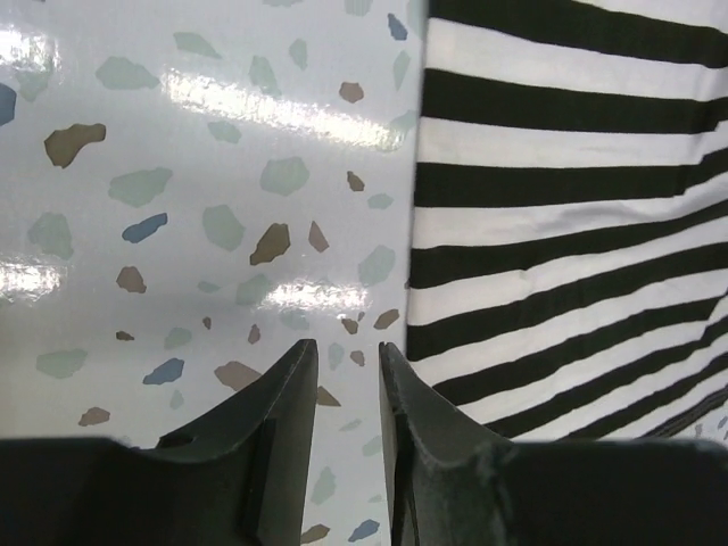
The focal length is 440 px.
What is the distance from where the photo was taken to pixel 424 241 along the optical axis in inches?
8.29

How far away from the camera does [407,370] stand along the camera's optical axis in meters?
0.114

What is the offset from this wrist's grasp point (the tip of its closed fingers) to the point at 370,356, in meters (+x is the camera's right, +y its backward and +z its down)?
(0.008, -0.068, 0.014)

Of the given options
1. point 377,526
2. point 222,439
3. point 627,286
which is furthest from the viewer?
point 627,286

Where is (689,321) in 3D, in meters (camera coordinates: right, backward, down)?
(0.248, -0.341, 0.035)

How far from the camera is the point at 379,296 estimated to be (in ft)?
0.683

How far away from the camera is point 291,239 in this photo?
0.182m

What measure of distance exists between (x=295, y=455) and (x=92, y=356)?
100 mm

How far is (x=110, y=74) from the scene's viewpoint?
14.0 centimetres

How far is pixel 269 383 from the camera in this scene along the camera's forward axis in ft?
0.332

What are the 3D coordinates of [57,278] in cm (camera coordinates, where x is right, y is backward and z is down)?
(-10.7, -14.9, 0.0)

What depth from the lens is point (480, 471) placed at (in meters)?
0.039

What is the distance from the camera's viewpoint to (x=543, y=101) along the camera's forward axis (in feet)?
0.717

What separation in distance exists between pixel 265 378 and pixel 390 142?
121 millimetres

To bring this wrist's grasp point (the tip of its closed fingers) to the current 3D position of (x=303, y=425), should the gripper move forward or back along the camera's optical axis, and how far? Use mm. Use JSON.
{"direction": "back", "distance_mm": 29}

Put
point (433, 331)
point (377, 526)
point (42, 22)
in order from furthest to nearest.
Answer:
point (377, 526) → point (433, 331) → point (42, 22)

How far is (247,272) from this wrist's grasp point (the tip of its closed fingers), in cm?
5.7

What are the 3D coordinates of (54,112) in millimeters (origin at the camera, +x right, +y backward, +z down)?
(-99, -136, -51)

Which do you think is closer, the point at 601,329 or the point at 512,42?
the point at 512,42

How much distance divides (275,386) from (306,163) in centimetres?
10.3

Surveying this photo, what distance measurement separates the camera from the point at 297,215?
7.09 inches

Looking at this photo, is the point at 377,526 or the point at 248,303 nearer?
the point at 248,303

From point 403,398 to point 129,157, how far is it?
0.123 metres

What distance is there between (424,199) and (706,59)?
0.684 ft

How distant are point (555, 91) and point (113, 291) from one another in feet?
0.716

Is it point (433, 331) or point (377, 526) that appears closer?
point (433, 331)

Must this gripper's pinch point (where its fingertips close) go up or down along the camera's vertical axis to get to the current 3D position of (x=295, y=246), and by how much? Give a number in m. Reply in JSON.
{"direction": "up", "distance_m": 0.037}
